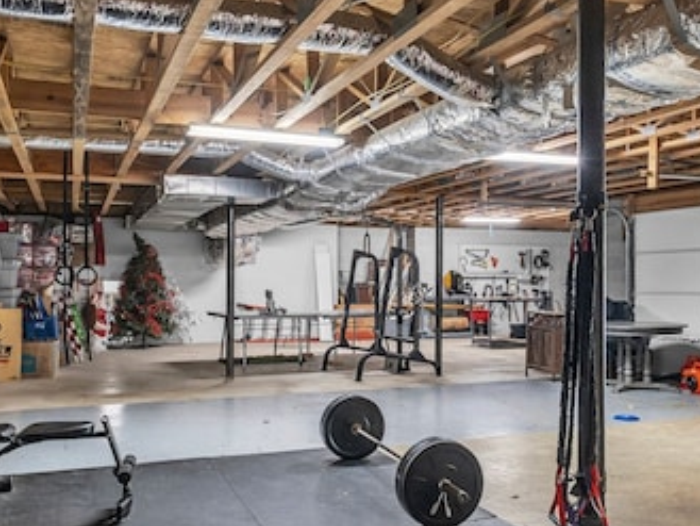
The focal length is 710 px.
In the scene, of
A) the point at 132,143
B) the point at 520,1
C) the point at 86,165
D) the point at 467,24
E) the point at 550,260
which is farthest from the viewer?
the point at 550,260

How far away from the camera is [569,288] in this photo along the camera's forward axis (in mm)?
2632

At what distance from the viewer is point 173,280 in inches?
532

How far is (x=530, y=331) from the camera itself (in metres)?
9.49

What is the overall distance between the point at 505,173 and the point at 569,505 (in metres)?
6.18

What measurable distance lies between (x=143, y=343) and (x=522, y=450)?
917 centimetres

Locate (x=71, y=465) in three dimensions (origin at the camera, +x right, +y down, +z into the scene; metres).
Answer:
(-1.92, 1.40, 4.83)

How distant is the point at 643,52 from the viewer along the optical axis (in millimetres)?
3027

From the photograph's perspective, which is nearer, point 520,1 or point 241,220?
point 520,1

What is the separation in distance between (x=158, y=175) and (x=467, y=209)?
6.05 m

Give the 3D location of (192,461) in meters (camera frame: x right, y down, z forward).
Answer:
(-1.10, 1.39, 4.91)

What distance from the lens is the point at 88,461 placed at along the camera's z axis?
4.95 metres

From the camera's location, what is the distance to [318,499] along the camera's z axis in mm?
4070

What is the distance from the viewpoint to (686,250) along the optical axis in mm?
9411

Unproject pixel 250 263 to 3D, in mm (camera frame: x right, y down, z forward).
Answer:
(-1996, 10, 14069)

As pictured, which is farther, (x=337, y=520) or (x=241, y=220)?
(x=241, y=220)

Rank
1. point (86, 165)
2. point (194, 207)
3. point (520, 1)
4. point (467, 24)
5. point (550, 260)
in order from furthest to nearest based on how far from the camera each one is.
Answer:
point (550, 260) → point (194, 207) → point (86, 165) → point (467, 24) → point (520, 1)

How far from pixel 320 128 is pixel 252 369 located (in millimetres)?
4738

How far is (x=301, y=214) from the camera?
8.89 meters

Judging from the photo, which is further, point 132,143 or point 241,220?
point 241,220

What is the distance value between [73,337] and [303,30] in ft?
28.8

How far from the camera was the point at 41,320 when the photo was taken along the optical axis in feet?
29.9

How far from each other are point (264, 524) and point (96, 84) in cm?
370
